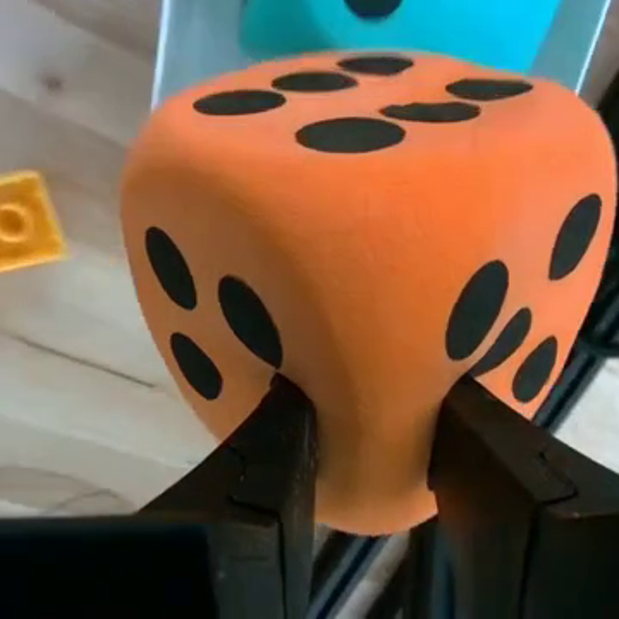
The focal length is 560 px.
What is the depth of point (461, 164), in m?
0.081
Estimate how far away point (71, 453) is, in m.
0.263
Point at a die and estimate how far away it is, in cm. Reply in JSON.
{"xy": [367, 212], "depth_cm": 7.7}
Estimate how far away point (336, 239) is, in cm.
7.8
